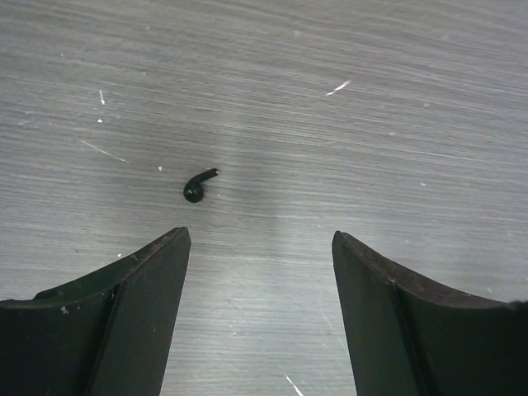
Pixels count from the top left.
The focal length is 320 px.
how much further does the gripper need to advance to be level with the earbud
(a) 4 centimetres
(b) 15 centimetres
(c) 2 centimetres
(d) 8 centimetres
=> (d)
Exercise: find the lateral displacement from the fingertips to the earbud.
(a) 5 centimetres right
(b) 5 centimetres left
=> (b)
